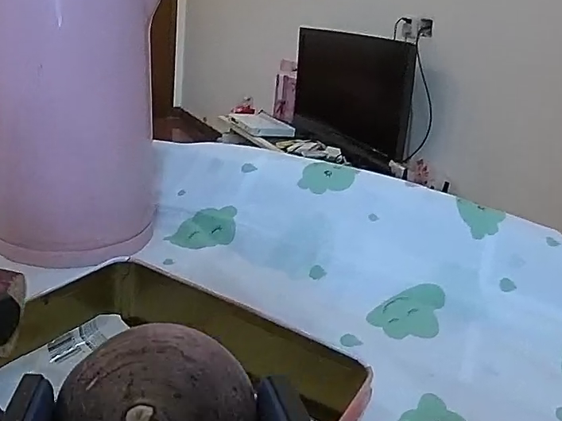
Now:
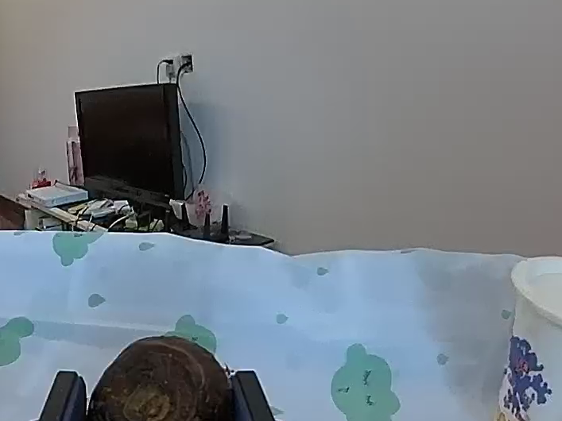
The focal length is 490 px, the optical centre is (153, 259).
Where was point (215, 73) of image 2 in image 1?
[453, 43]
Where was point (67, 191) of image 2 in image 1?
[272, 124]
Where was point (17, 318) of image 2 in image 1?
[424, 285]
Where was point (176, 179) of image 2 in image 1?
[399, 140]
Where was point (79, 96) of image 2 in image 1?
[305, 32]
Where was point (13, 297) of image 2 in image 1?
[418, 259]
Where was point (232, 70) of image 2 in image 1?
[474, 47]
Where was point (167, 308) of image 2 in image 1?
out of view
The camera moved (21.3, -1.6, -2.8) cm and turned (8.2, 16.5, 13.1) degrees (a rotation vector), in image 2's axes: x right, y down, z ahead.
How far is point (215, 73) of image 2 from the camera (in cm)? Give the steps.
In image 1: (453, 43)
Lens distortion: too large to triangulate
Depth by eye ≈ 167.3 cm
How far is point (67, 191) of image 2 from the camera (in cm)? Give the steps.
In image 1: (272, 124)
Lens distortion: too large to triangulate
Depth by eye ≈ 237.7 cm
